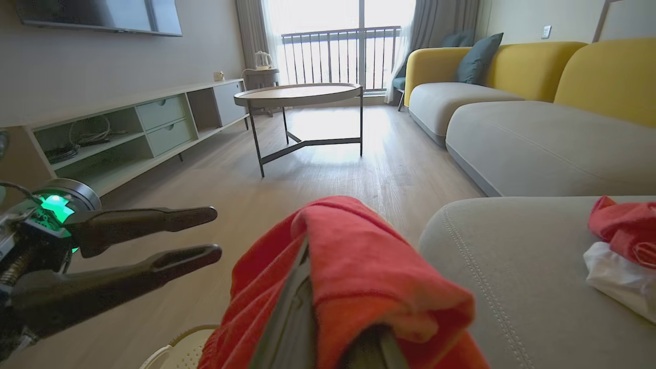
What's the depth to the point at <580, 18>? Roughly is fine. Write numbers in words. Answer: One hundred forty-seven centimetres.
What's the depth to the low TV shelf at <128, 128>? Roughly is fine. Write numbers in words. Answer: One hundred forty centimetres.
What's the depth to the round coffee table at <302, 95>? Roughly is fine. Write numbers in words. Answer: One hundred thirty-five centimetres.
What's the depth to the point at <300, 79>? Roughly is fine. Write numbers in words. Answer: Three hundred fifty-one centimetres.
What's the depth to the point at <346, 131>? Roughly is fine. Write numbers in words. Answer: Two hundred twenty-seven centimetres.
